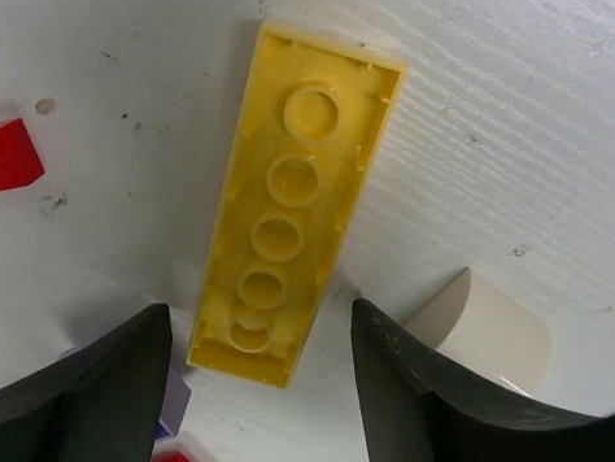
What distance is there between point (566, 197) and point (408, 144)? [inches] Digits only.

1.7

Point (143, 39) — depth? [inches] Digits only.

4.7

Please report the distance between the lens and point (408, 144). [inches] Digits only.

5.0

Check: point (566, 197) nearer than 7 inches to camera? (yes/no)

yes

